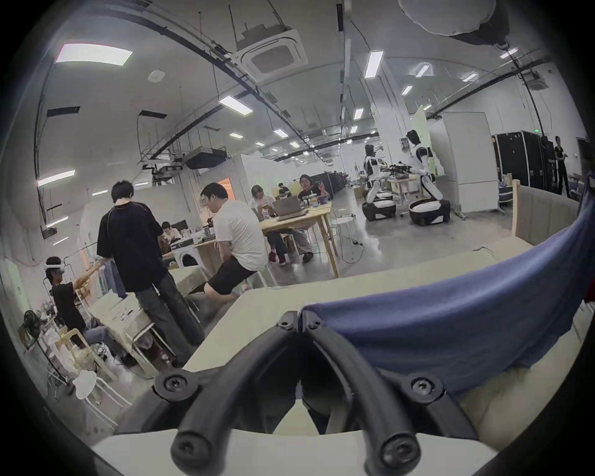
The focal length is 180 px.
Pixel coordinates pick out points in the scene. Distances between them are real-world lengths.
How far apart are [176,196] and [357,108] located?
792.8 cm

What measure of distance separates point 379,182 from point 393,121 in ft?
9.94

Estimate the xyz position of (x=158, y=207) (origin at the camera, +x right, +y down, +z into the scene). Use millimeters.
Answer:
(-5369, -1212, 5355)

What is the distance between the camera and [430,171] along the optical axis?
7.843 ft

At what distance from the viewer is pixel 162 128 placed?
4.40 metres

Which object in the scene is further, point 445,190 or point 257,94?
point 257,94

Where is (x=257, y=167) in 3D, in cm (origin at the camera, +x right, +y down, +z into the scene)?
(-173.7, -310.5, 714.8)

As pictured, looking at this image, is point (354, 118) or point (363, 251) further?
point (354, 118)

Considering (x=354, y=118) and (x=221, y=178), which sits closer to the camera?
(x=354, y=118)

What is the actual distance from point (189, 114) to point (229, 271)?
6.35m

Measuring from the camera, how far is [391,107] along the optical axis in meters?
4.01

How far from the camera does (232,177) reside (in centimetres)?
655.1

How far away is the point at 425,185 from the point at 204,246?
342.8 cm

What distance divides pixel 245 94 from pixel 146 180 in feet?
16.71

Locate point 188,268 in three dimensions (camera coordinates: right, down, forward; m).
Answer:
(-1.240, 0.343, 1.739)

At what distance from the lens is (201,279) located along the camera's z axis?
1.68 m

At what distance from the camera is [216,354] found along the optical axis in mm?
619

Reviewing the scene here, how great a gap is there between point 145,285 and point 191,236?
1.31m

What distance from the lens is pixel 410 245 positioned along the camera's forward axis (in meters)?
2.01

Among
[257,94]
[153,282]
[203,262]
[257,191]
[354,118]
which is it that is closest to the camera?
[153,282]

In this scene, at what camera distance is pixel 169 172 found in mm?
5513

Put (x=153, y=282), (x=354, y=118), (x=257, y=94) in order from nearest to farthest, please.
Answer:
1. (x=153, y=282)
2. (x=257, y=94)
3. (x=354, y=118)

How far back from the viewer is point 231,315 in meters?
0.90
